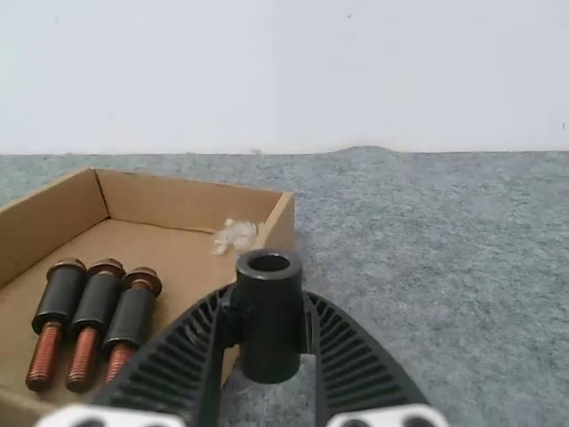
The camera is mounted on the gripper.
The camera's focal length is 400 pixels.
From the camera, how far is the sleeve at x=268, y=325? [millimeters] 110 mm
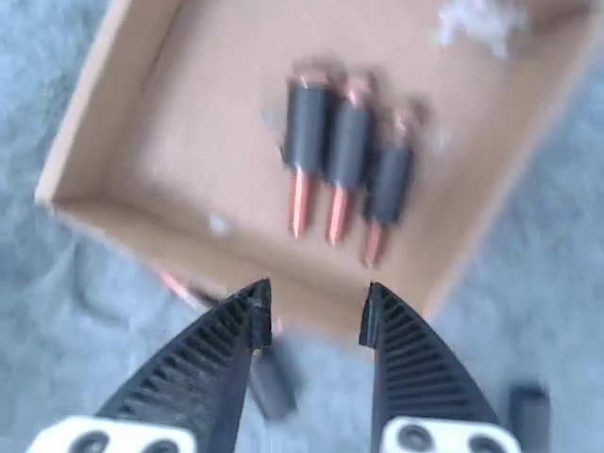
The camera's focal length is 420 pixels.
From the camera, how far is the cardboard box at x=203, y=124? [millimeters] 194 mm
